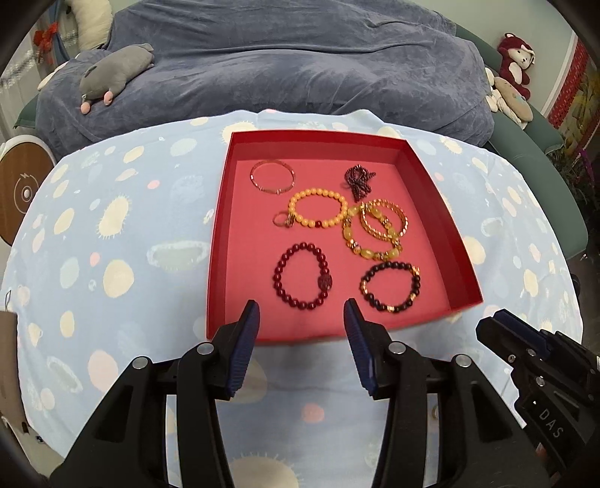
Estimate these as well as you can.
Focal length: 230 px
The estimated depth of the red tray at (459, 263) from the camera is 0.201 metres.
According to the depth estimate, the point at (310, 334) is 0.192 metres from the camera.
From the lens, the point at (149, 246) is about 0.219 metres away.
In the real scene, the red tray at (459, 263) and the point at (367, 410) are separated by 0.172 metres, point to point.
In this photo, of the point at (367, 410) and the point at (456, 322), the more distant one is the point at (456, 322).
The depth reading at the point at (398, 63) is 0.796 metres.
